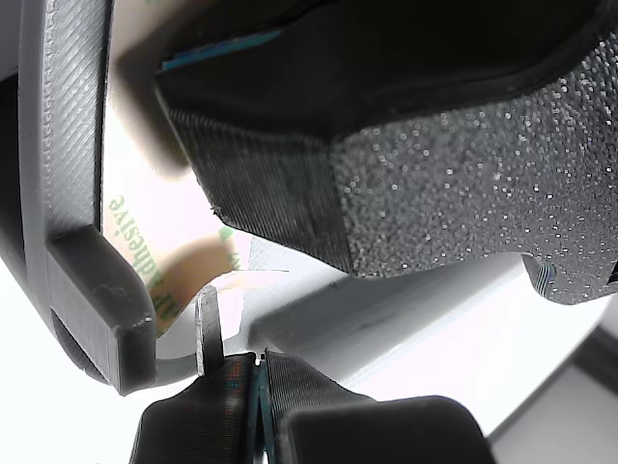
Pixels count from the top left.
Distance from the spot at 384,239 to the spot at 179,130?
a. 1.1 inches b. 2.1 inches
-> a
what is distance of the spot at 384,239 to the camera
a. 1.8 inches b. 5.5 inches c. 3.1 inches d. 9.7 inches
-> c
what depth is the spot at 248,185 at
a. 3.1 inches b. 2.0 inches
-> a
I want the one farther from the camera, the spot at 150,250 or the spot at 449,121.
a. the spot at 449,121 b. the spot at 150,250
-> b
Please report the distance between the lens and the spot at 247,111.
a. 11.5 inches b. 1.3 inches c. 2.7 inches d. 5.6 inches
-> c
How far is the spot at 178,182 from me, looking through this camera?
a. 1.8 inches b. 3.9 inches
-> b
